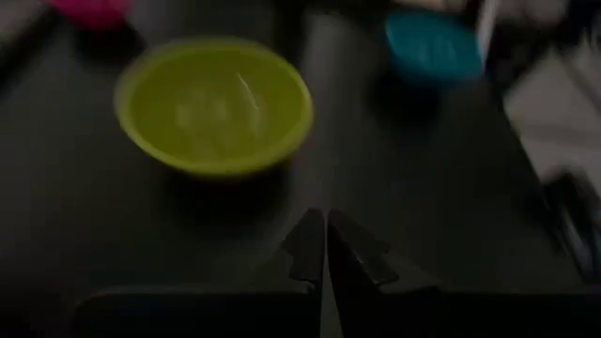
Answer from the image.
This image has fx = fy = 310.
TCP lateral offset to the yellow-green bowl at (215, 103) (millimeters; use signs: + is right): -122
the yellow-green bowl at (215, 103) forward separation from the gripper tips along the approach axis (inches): 11.6
